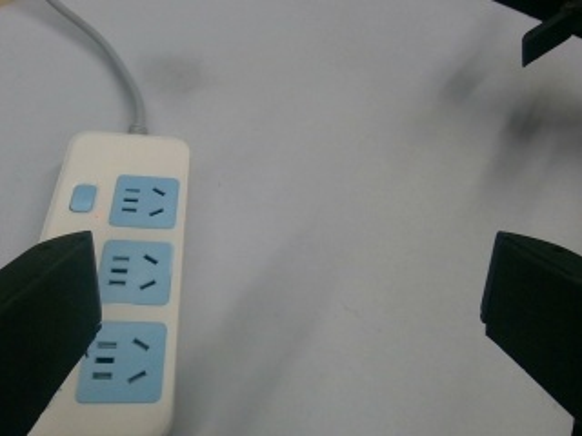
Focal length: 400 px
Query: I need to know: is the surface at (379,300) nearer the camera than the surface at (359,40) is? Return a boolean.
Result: True
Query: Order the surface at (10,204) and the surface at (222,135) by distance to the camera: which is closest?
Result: The surface at (10,204)
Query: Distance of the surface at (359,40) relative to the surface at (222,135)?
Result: 19.3 centimeters
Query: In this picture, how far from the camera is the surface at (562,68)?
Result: 44.3 centimeters
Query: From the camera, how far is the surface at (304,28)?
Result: 38.5 centimeters
